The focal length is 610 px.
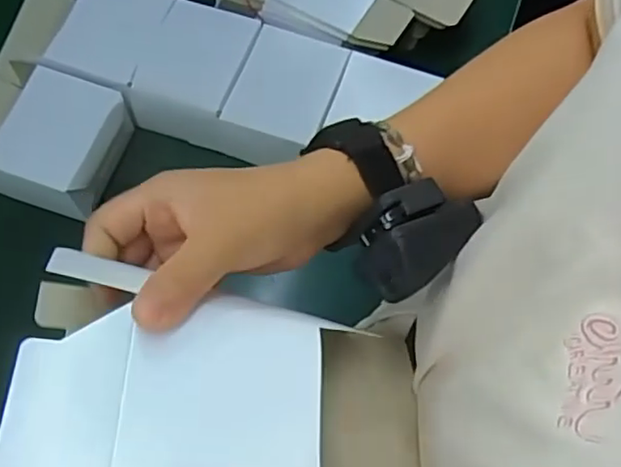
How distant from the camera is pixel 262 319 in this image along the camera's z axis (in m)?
0.26

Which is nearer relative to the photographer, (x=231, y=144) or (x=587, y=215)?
(x=587, y=215)

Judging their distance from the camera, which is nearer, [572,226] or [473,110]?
[572,226]

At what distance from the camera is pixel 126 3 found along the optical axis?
547mm

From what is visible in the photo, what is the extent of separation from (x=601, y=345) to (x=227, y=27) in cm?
44.6

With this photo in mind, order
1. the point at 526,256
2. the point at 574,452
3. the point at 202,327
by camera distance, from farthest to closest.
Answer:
the point at 202,327 > the point at 526,256 > the point at 574,452

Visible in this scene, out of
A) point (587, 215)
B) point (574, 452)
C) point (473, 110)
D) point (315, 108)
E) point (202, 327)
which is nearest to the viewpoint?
point (574, 452)

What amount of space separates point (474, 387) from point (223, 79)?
1.187ft

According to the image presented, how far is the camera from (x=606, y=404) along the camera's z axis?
17.8cm

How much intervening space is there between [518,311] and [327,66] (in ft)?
1.18

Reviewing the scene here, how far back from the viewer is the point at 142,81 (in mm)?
514

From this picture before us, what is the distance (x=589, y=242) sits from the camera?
0.20 metres

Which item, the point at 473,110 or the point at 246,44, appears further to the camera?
the point at 246,44

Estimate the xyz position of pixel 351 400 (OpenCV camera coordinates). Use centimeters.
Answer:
(2.0, 8.4, 30.1)

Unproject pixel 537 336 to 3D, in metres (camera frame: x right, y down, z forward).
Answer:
(0.076, 0.035, 0.212)

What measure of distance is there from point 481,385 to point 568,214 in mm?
79

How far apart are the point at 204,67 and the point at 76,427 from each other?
1.225 ft

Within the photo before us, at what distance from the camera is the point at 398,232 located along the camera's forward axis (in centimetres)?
27.2

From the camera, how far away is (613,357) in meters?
0.19

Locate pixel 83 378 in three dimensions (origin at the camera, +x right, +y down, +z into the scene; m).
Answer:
(-0.089, 0.056, 0.228)

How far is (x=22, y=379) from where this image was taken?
0.22m

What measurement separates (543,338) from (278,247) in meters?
0.12

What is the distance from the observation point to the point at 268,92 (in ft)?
1.72
